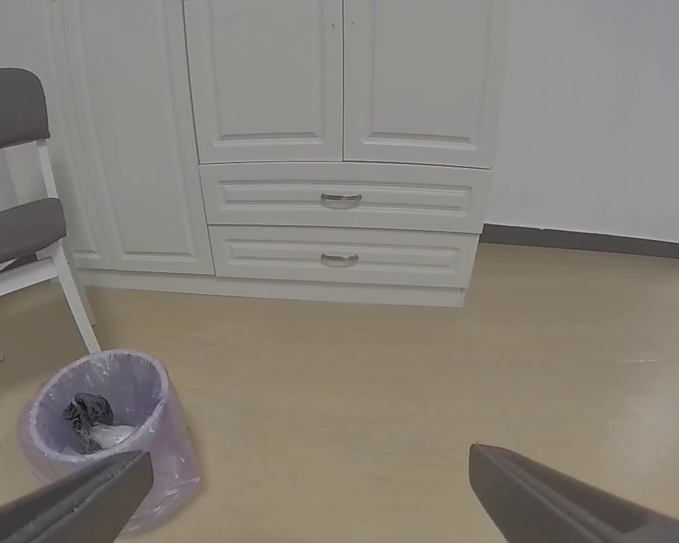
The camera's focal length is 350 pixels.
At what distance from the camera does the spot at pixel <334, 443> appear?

66.4 cm

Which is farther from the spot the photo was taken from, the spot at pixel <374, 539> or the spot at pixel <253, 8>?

the spot at pixel <253, 8>

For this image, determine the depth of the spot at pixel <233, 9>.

71.1 cm

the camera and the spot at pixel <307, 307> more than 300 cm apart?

no

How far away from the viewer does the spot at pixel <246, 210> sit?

96.5 cm

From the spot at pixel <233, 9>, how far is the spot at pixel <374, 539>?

115.3 cm

